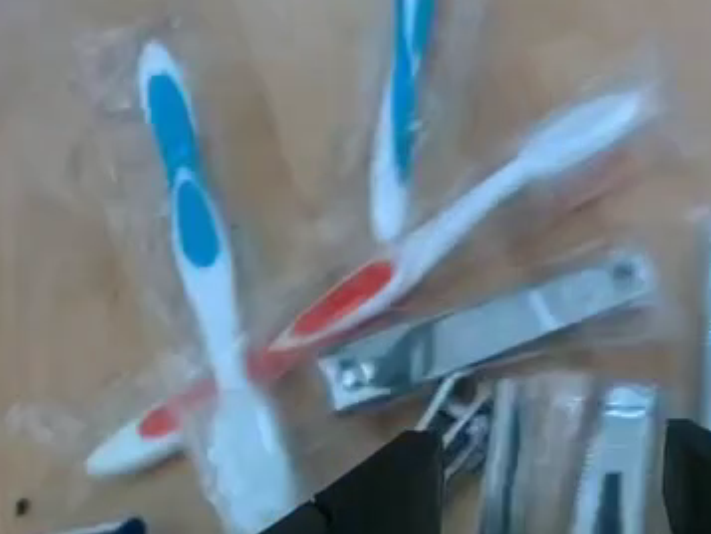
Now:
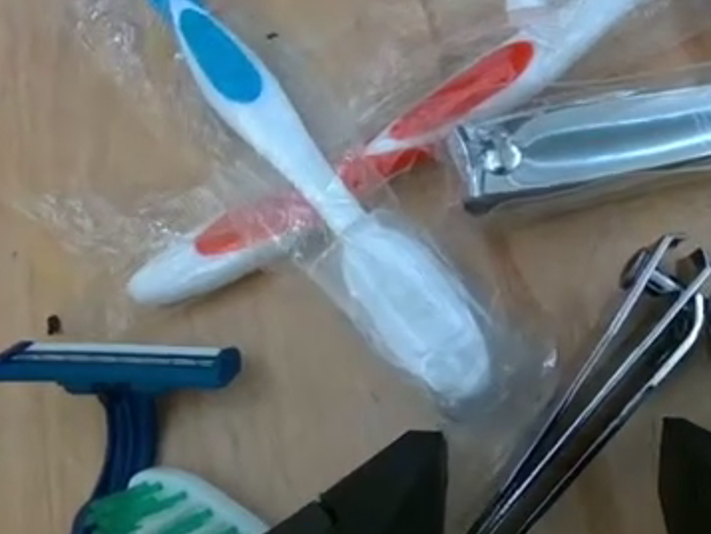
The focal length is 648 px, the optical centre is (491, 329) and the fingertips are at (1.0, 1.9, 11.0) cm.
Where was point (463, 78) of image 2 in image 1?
[340, 291]
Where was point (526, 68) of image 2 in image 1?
[386, 284]
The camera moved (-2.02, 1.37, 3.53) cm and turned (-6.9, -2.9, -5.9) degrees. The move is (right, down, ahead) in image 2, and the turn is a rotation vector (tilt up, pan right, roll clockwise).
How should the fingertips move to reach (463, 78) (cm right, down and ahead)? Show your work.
Same point in image 1: (340, 291)
Lens distortion: small
With the camera's turn undone = (340, 291) rotated by (6.9, 2.9, 5.9) degrees = (381, 199)
Disparity in y = 199 - 78 = 121 px
Pixels from centre = 199 - 329 = -130 px
Depth = (focal length * move down - pixels from centre * move ahead) / disparity = (648 * 1.37 - (-130) * 3.53) / 121 = (887.76 - (-458.9)) / 121 = 1346.66 / 121 = 11.1 cm
Right of the camera = (x - centre x) * depth / focal length = (463 - 491) * 11.1 / 648 = -0.5 cm
Down from the camera = (y - centre y) * depth / focal length = (78 - 329) * 11.1 / 648 = -4.3 cm
From the fingertips = (right, down, depth) - fingertips = (-0.5, -4.3, 11.1) - (1.0, 1.9, 11.0) = (-1.5, -6.2, 0.1) cm
Between the fingers? no
